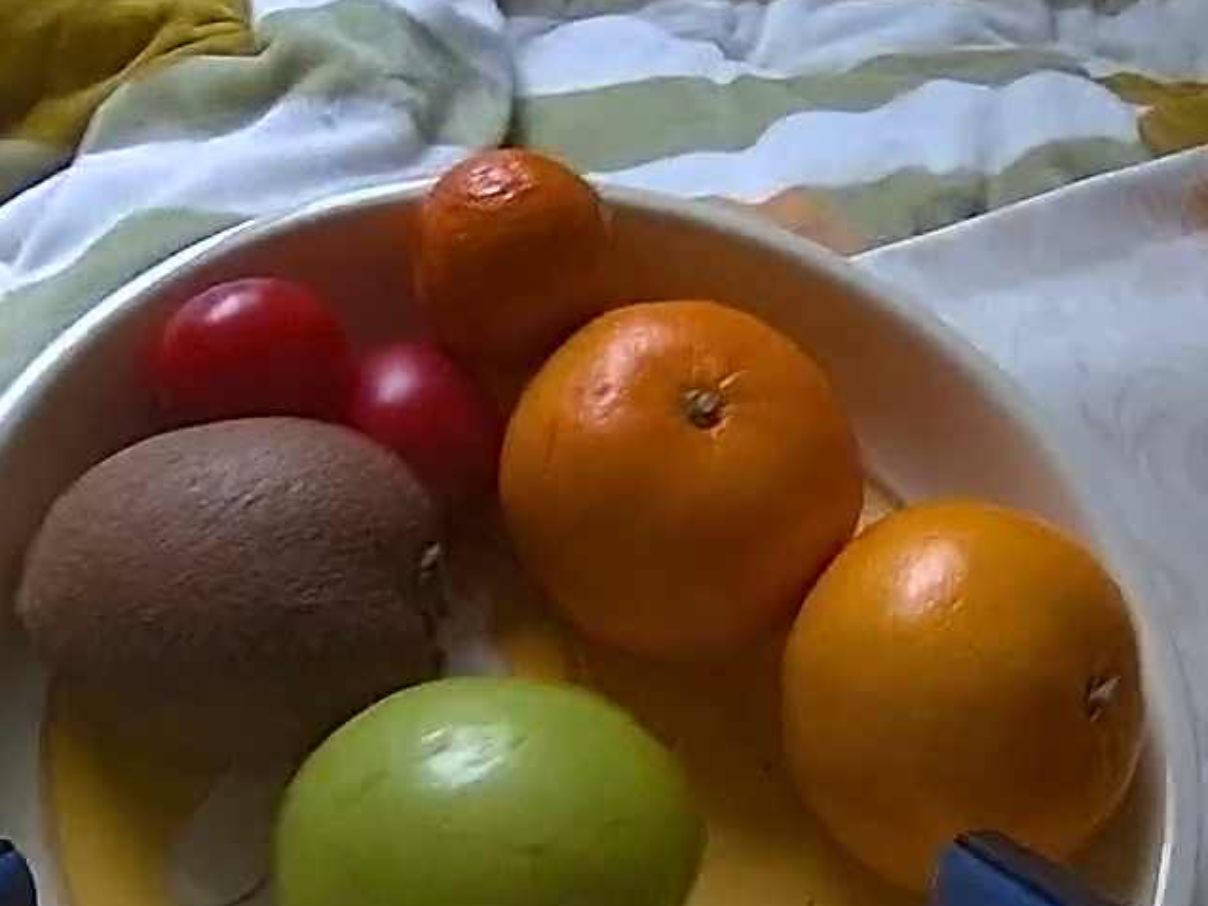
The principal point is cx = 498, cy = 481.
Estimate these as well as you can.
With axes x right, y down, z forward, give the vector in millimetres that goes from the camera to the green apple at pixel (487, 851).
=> (1, 37, 161)
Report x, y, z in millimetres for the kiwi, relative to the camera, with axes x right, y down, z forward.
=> (-36, 8, 194)
